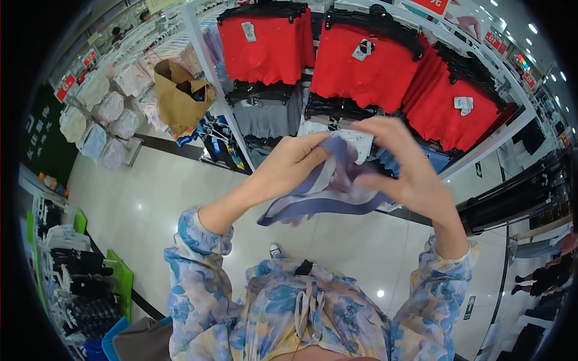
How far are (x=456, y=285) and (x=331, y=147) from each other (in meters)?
0.33

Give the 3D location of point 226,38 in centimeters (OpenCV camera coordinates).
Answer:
(-27.4, -54.5, 45.2)

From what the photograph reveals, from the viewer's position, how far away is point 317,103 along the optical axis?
0.69 meters

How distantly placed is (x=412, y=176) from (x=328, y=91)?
1.719 feet

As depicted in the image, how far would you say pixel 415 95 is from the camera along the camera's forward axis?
1.616 ft

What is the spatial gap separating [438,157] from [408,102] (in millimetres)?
320

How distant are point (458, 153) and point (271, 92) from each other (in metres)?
0.88

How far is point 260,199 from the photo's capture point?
0.759 ft

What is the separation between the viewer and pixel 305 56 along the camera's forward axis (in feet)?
1.82

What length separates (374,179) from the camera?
208mm

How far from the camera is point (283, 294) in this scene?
0.25 metres

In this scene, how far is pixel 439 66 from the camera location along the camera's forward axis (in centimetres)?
34.7

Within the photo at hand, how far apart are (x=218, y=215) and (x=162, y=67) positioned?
0.70 meters

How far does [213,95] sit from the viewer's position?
598 mm

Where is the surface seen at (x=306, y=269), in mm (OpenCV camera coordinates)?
(11, 209, 462)

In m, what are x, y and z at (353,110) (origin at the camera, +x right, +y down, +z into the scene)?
(0.215, -0.338, 0.705)

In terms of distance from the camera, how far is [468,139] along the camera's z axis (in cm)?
48.1
